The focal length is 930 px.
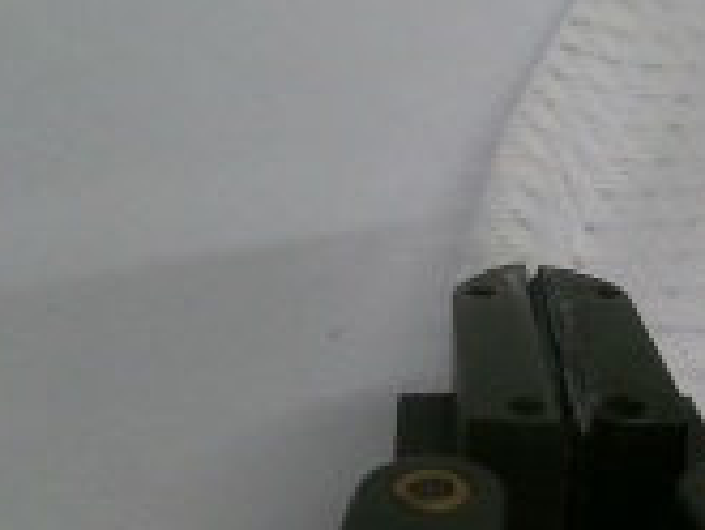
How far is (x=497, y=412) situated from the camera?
8.0 centimetres

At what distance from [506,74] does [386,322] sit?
0.169 ft

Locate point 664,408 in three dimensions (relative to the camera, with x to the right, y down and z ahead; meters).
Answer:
(0.028, 0.013, 0.080)

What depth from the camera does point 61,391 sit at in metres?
0.122

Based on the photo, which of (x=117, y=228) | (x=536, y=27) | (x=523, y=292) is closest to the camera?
(x=523, y=292)

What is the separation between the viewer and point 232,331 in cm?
13.0

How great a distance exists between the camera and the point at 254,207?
0.137 m

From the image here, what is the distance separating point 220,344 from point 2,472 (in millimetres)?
31

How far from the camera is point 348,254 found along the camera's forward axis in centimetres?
13.8

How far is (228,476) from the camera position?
12.2cm

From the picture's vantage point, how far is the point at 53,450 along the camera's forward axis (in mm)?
118

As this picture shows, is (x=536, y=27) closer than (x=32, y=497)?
No

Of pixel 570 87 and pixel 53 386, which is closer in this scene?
pixel 53 386

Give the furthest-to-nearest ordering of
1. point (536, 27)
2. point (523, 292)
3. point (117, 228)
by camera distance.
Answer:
point (536, 27), point (117, 228), point (523, 292)

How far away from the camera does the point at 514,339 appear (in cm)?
9.3

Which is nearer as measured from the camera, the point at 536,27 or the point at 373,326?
the point at 373,326

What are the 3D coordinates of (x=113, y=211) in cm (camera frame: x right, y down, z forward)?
(-3.3, -0.7, 13.2)

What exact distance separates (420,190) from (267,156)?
2.4 cm

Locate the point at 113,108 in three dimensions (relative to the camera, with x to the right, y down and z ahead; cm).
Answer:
(-3.4, -2.2, 13.8)

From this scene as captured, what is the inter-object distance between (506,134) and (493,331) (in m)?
0.059

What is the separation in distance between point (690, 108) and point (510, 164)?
42 millimetres

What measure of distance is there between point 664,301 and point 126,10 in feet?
0.300

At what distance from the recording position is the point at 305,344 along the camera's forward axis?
131mm
